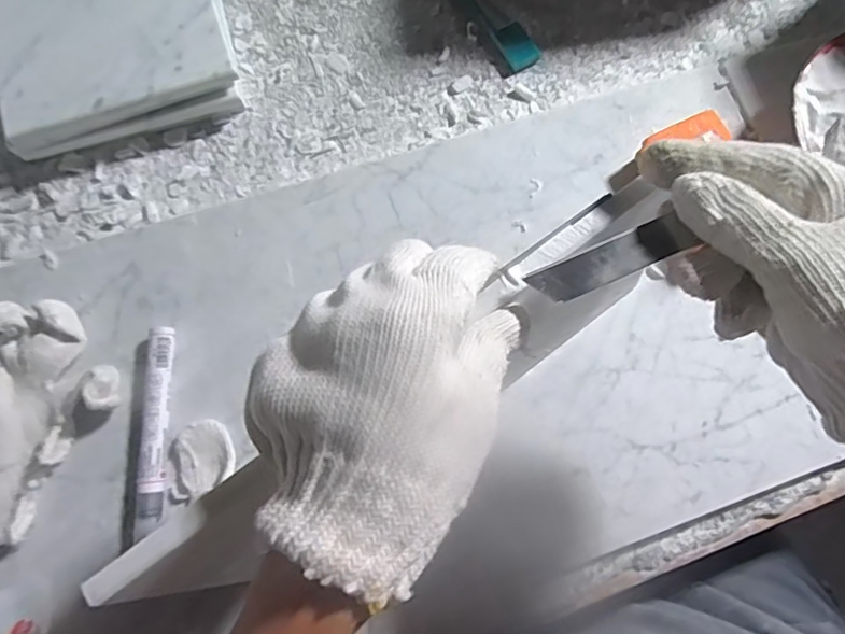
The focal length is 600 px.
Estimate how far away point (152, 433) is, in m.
0.363
